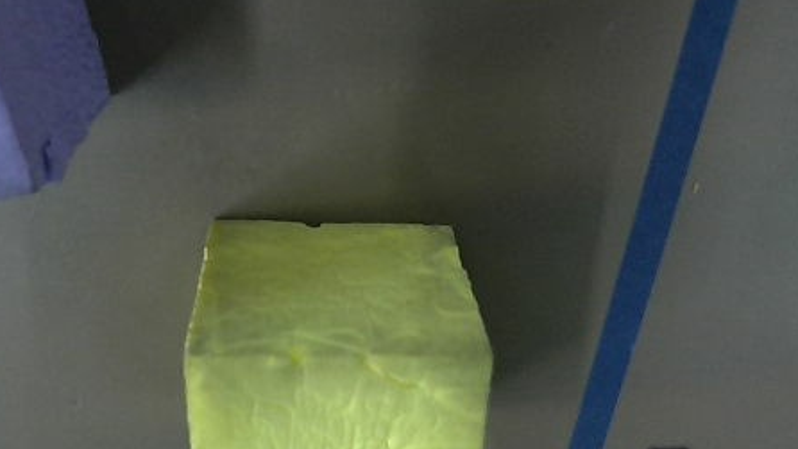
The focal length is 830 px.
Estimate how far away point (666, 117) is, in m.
0.204
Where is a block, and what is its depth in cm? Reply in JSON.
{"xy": [339, 351], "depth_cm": 16.0}
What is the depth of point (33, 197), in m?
0.210
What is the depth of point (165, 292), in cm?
22.1
